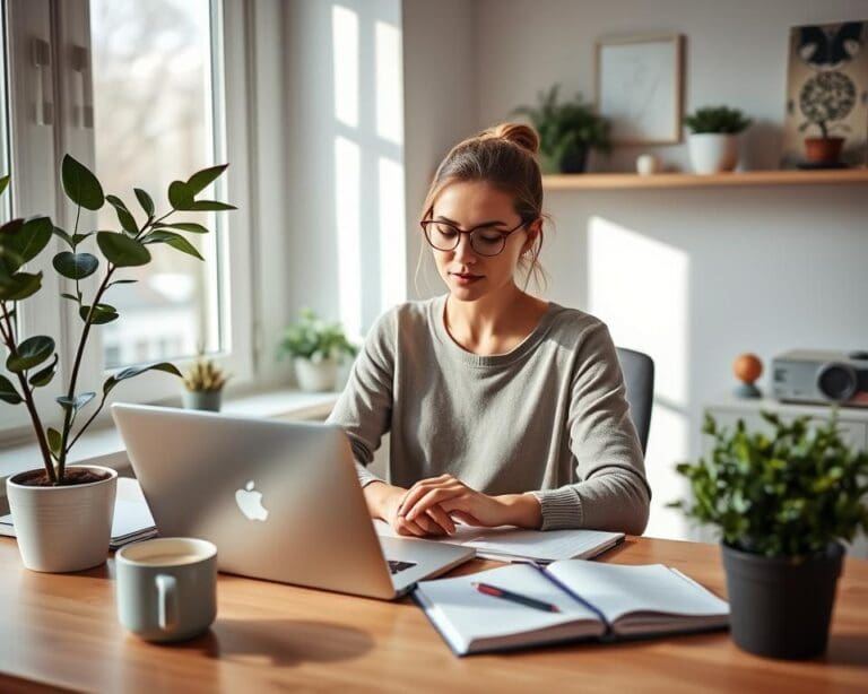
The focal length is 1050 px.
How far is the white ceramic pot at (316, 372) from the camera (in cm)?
299.6
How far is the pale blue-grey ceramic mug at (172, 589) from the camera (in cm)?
107.3
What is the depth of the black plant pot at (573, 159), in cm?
320.7
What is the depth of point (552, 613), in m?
1.112
